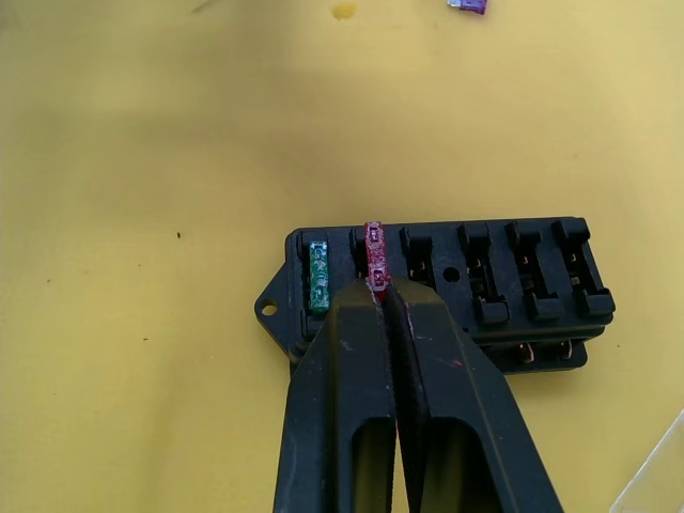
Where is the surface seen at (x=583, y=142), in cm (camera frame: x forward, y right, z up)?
(17.6, 10.1, 4.8)

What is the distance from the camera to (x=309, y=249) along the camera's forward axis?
0.409ft

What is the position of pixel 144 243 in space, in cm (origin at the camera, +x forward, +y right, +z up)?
(14.5, -6.8, 0.5)

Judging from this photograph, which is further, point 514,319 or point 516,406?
point 514,319

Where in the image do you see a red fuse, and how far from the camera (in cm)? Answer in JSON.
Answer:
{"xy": [374, 253], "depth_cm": 10.8}

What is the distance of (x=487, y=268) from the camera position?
131 mm

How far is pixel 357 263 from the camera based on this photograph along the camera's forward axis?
4.96 inches

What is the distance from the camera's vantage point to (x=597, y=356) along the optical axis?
139mm

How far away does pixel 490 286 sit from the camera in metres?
0.129

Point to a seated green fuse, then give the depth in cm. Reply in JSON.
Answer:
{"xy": [317, 274], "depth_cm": 12.1}

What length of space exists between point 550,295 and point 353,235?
6.2 centimetres

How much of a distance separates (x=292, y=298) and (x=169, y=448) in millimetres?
56

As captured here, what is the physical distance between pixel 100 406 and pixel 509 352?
0.414 feet

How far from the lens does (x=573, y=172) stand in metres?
0.169

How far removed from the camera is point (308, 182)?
15.8 centimetres

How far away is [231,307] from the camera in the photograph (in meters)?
0.137

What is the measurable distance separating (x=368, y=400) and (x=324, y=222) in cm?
9.7

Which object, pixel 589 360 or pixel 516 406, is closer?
pixel 516 406

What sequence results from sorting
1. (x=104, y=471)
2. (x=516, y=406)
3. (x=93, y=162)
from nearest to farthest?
(x=516, y=406)
(x=104, y=471)
(x=93, y=162)
